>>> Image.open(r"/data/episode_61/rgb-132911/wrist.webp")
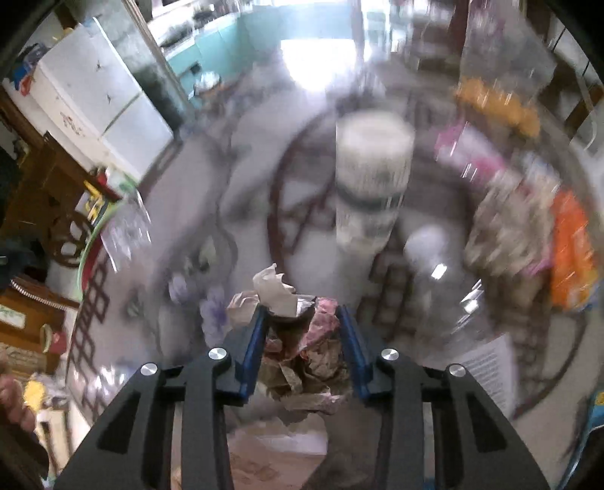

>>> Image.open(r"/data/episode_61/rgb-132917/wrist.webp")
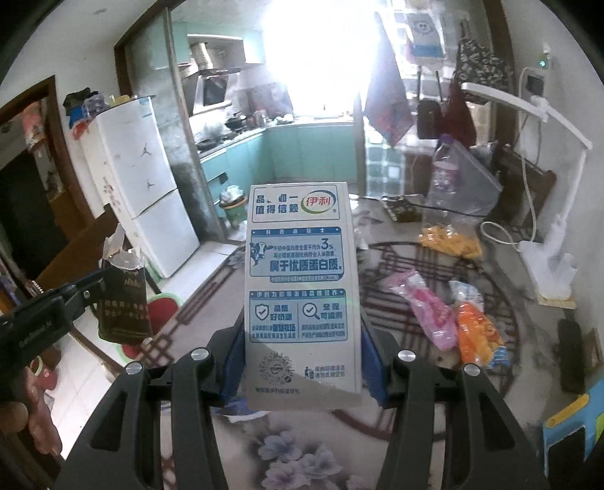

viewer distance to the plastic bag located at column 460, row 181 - 427 mm.
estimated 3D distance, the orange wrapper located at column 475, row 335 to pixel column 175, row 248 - 2042 mm.
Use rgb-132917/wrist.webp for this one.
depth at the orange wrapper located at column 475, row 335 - 248 mm.
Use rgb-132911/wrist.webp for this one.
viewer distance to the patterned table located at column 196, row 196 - 243 mm.
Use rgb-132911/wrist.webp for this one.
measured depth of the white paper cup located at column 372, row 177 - 132 mm.
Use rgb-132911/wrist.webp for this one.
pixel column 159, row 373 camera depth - 62 mm.
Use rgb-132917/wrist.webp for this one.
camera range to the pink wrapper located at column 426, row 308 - 331 mm.
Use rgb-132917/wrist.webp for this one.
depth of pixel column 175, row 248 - 1782 mm.
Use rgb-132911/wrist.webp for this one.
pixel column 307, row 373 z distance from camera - 113 mm.
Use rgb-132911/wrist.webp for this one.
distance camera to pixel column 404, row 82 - 278 mm.
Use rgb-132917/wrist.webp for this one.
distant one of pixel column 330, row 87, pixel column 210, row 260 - Pixel column 330, row 87.
